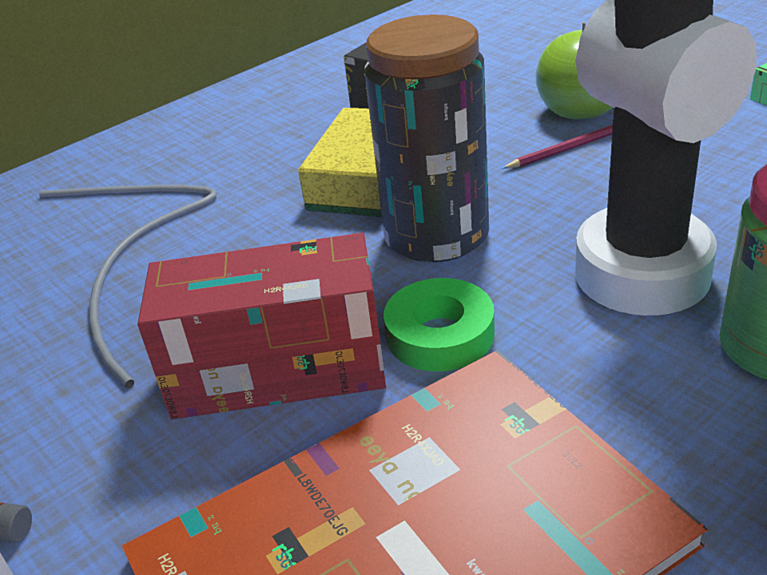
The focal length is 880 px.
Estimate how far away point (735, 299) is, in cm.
48.4
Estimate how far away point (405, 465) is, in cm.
45.4
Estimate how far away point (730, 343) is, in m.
0.50
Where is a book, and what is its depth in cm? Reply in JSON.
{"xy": [439, 497], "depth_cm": 43.6}
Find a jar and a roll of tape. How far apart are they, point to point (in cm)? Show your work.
Jar: at (429, 135), depth ~ 54.9 cm
Roll of tape: at (439, 342), depth ~ 52.0 cm
Offset across the image ~ 12.8 cm
Depth offset = 54.9 - 52.0 = 2.9 cm
Straight-line distance = sqrt(offset across the image**2 + depth offset**2) = sqrt(12.8**2 + 2.9**2) = 13.1 cm
